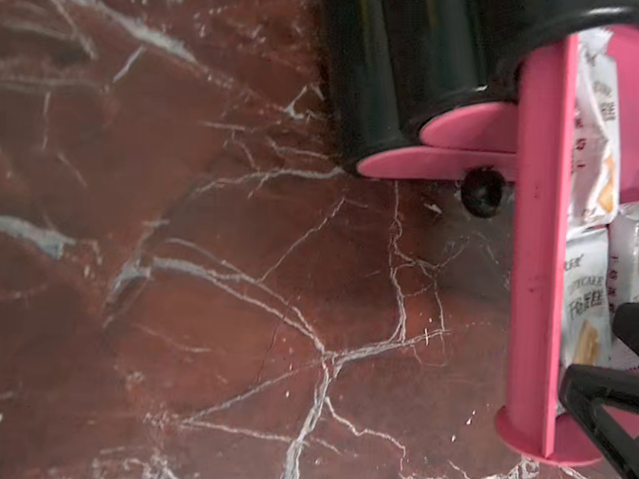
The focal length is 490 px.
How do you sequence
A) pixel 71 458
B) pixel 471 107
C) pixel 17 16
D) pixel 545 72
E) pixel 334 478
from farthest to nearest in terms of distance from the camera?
pixel 334 478 → pixel 17 16 → pixel 71 458 → pixel 471 107 → pixel 545 72

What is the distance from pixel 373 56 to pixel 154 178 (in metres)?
0.117

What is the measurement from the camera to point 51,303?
0.228 meters

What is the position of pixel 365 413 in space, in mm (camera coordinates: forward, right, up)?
(276, 27, -90)

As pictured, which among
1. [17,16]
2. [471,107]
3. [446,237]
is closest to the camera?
[471,107]

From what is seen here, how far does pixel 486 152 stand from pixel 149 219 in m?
0.173

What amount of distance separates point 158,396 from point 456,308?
178 mm

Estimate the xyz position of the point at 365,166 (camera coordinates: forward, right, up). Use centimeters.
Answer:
(27.4, 2.8, 3.8)

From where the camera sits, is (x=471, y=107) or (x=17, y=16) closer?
(x=471, y=107)

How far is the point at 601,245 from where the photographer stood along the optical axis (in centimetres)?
20.5

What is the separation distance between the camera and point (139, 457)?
0.756 ft

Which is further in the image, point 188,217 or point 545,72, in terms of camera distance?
point 188,217

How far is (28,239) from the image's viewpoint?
9.00 inches

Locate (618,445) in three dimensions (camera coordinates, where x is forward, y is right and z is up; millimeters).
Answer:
(155, 103, -67)

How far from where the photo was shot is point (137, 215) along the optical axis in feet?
0.809

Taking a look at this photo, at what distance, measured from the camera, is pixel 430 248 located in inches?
12.39

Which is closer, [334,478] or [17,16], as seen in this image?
[17,16]

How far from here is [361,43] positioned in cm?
24.9

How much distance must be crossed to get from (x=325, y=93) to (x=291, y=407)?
167 mm

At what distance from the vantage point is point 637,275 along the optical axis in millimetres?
218

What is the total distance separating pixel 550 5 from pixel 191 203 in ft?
0.593

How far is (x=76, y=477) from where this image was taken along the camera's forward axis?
22.1 cm

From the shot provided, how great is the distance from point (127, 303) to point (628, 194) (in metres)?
0.243
